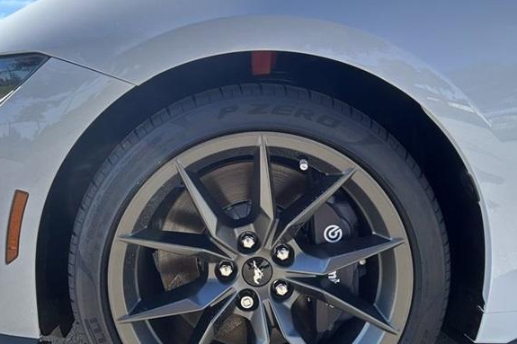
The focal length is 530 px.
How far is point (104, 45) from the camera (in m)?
0.93
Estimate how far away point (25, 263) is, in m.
0.97
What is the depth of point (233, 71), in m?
1.03
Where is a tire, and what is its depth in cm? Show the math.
Position in the image: (272, 317)
Opposite edges: (71, 261), (447, 275)
Size in pixels = sqrt((447 - 71)^2 + (275 - 261)^2) = 376 px
True size: about 68.3 cm
Distance = focal length * true size / size in pixels = 530 * 68.3 / 376 = 96.3 cm
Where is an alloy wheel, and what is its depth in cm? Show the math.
Position in the image: (259, 278)
Opposite edges: (107, 284), (411, 272)
Size in pixels = sqrt((411 - 107)^2 + (284 - 272)^2) = 304 px
True size: about 55.9 cm
Distance = focal length * true size / size in pixels = 530 * 55.9 / 304 = 97.5 cm
